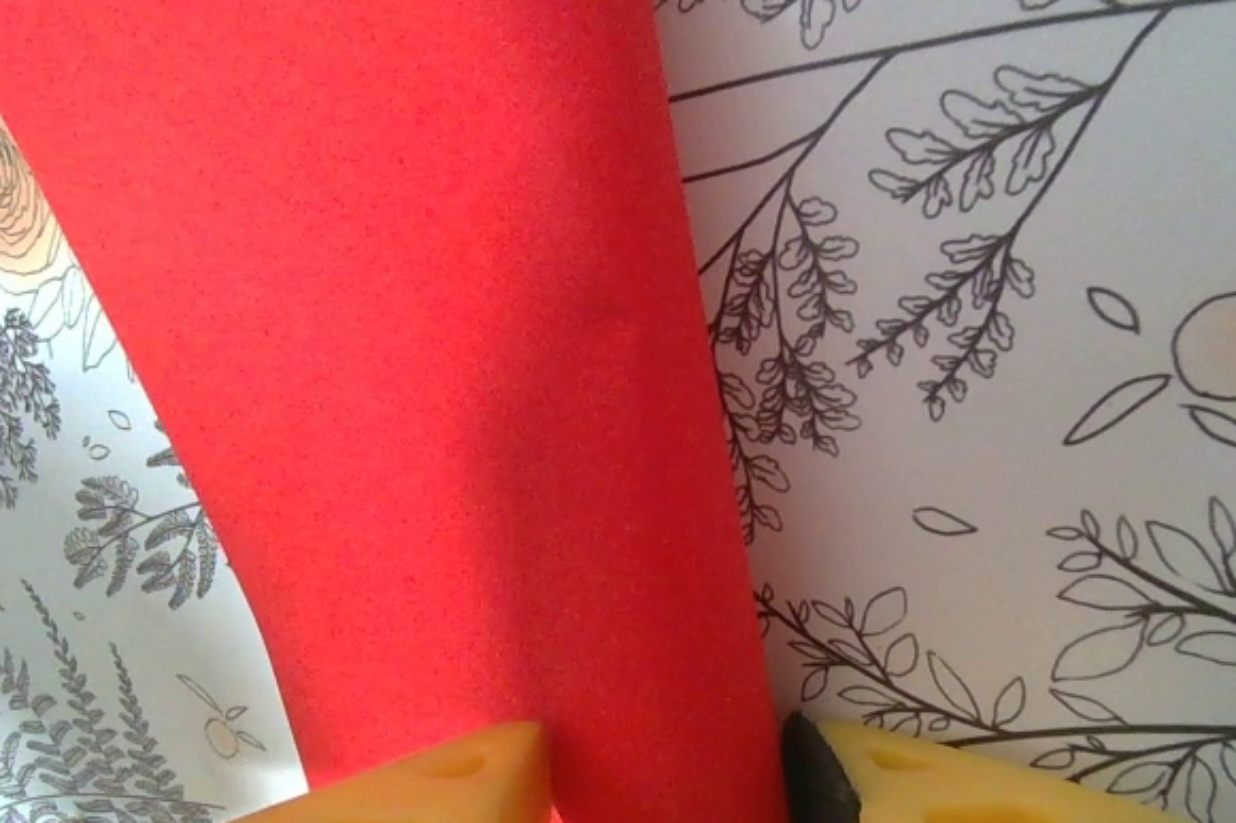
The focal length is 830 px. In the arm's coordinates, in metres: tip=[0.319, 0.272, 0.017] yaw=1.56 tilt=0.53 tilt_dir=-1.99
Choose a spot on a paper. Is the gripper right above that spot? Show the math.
Paper: at (1015, 177)
Spot straight below the gripper: (680, 753)
Error right in the image ≈ 0.030 m
Error up in the image ≈ 0.060 m
Image right, in the arm's axes = (cos(yaw), sin(yaw)) = (cos(1.56), sin(1.56)) = (0.011, 1.000)
Image up, in the arm's axes = (-sin(yaw), cos(yaw)) = (-1.000, 0.011)
Move = error right × image right + error up × image up = 0.030 × (0.011, 1.000) + 0.060 × (-1.000, 0.011) = (-0.060, 0.031) m
Target = tip + move = (0.319, 0.272) + (-0.060, 0.031) = (0.259, 0.303) m
Distance to move = √((-0.060)² + 0.031²) = 0.068 m
Lined up (within 0.02 m)? 0.068 ≥ 0.02, so no
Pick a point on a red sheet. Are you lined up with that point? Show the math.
Red sheet: at (358, 173)
Spot straight below the gripper: (680, 753)
Error right in the image ≈ -0.039 m
Error up in the image ≈ 0.064 m
Image right, in the arm's axes = (cos(yaw), sin(yaw)) = (cos(1.56), sin(1.56)) = (0.011, 1.000)
Image up, in the arm's axes = (-sin(yaw), cos(yaw)) = (-1.000, 0.011)
Move = error right × image right + error up × image up = -0.039 × (0.011, 1.000) + 0.064 × (-1.000, 0.011) = (-0.064, -0.038) m
Target = tip + move = (0.319, 0.272) + (-0.064, -0.038) = (0.255, 0.234) m
Distance to move = √((-0.064)² + (-0.038)²) = 0.074 m
Lined up (within 0.02 m)? 0.074 ≥ 0.02, so no
